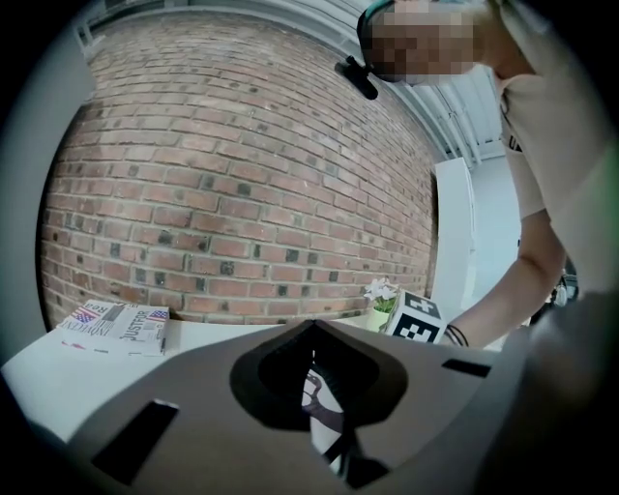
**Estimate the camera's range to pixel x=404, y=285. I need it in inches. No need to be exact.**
32 in

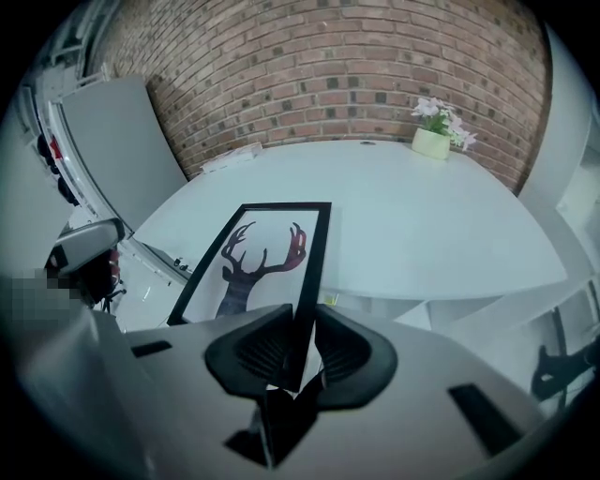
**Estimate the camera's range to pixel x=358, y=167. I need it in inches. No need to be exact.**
12 in

